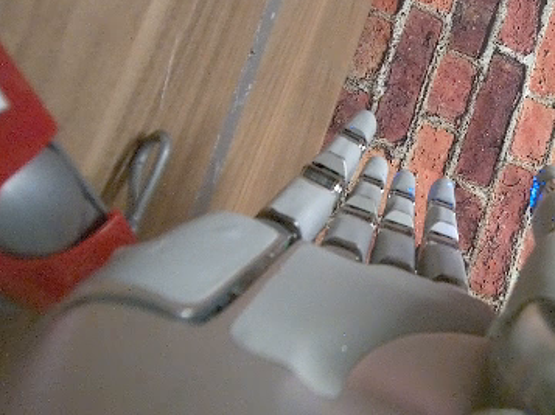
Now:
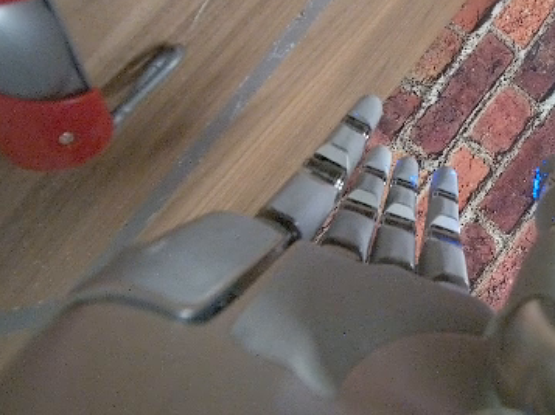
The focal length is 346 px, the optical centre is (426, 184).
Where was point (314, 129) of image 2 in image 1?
[283, 162]
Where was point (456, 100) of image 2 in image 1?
[403, 83]
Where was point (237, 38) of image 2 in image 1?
[202, 101]
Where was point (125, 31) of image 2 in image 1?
[103, 138]
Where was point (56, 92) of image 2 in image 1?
[83, 229]
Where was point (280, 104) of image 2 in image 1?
[251, 151]
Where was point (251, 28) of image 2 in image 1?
[211, 86]
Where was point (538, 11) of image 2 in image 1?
out of view
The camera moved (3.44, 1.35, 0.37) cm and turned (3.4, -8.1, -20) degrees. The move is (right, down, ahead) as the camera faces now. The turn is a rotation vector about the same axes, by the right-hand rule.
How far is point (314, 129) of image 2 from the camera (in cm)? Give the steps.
Match in image 1: (283, 162)
Lens distortion: small
Without the rotation = (283, 162) rotated by (-3.4, 8.1, 20) degrees = (349, 146)
Parallax in x = 349 - 314 = 35 px
Pixels from centre = 349 - 426 = -77 px
Depth = (focal length * move right - pixels from centre * move ahead) / parallax = (346 * 3.44 - (-77) * 0.37) / 35 = (1190.24 - (-28.49)) / 35 = 1218.73 / 35 = 34.8 cm
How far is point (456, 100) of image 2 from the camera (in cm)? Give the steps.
Match in image 1: (403, 83)
Lens distortion: small, but non-square pixels can throw off triangulation
Depth ≈ 50.5 cm
